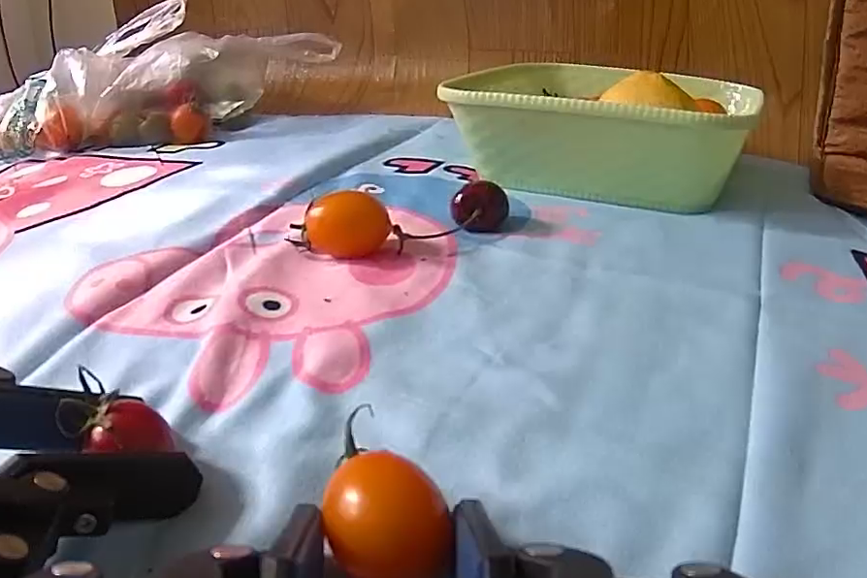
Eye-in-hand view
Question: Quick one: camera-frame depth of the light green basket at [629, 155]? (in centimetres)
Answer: 33 centimetres.

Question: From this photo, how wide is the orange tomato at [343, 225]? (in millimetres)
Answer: 37 millimetres.

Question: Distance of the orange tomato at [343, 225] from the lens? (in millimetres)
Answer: 296 millimetres.

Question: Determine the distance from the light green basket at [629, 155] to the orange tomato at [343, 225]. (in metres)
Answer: 0.14 metres.

